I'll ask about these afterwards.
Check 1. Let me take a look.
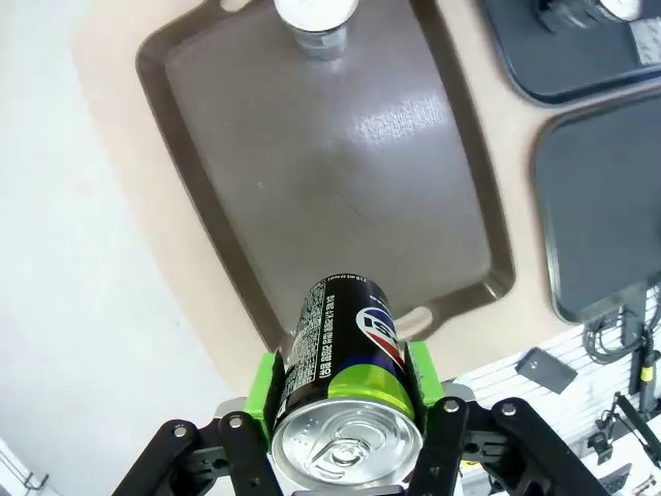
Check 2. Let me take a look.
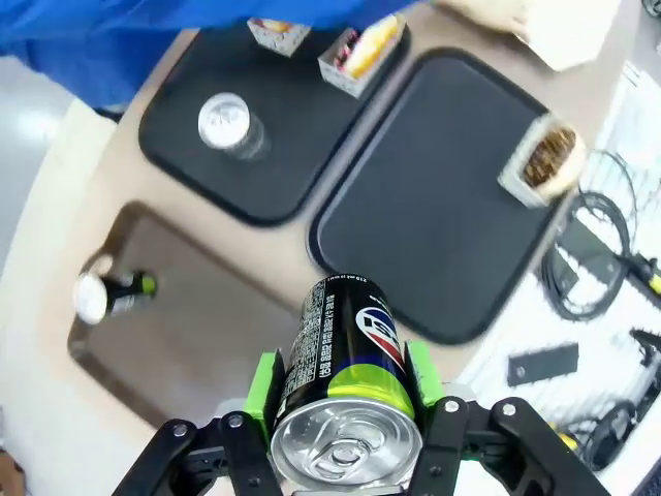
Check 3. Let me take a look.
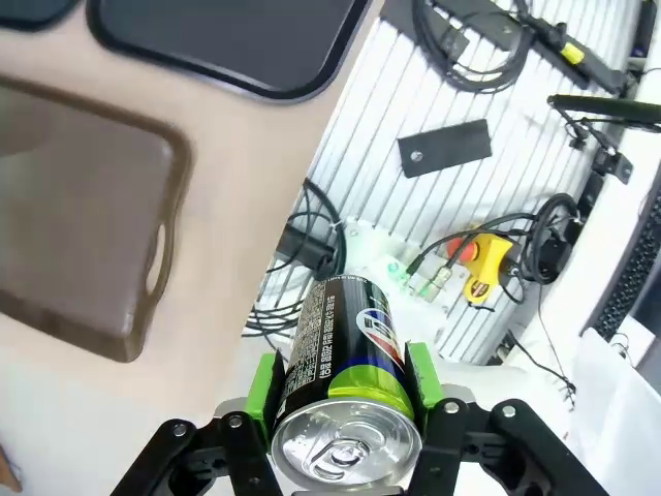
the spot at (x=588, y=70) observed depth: 0.484 m
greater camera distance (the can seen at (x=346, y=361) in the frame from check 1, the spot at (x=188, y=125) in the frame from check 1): the spot at (x=188, y=125) in the frame from check 1
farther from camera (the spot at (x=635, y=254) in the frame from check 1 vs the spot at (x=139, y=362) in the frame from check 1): the spot at (x=139, y=362) in the frame from check 1
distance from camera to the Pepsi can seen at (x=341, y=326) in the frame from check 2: 0.142 m
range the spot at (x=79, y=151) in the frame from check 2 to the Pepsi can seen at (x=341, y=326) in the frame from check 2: 1.741 m
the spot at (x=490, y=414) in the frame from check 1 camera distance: 0.094 m
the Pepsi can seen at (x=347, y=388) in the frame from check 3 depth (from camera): 0.107 m
